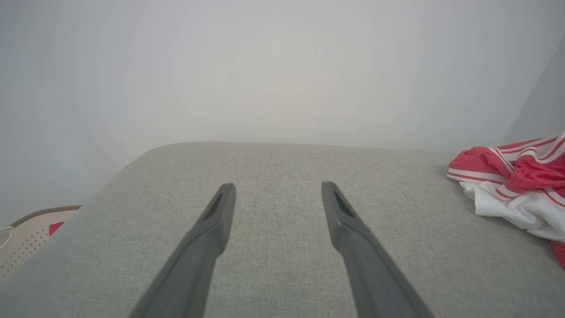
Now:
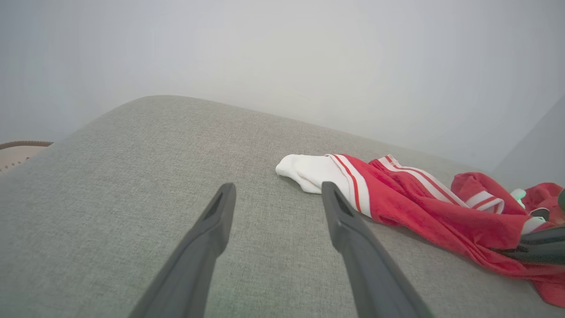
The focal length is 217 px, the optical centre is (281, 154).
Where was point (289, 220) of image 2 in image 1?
[304, 245]
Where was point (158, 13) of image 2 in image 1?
[151, 71]
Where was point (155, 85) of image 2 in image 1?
[158, 135]
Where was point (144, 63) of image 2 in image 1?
[145, 117]
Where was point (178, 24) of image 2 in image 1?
[171, 78]
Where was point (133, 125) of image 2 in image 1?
[146, 181]
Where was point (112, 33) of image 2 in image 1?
[112, 96]
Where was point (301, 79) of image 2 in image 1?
[292, 104]
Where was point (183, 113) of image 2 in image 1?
[190, 159]
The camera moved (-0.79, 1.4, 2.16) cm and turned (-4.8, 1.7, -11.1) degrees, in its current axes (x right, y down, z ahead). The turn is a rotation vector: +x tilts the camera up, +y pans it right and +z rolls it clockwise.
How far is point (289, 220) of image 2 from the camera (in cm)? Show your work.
Same point in image 1: (304, 245)
Lens distortion: small
With the camera's turn undone = (304, 245) rotated by (4.8, -1.7, 11.1) degrees = (281, 226)
Disparity in x = 281 - 289 = -8 px, too small to triangulate
Estimated depth ≈ 21.5 cm
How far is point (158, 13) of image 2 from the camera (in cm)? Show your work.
Same point in image 1: (151, 71)
Lens distortion: small
With the camera's turn undone = (151, 71) rotated by (4.8, -1.7, 11.1) degrees = (158, 22)
Disparity in y = 22 - 13 = 9 px, too small to triangulate
Estimated depth ≈ 49.3 cm
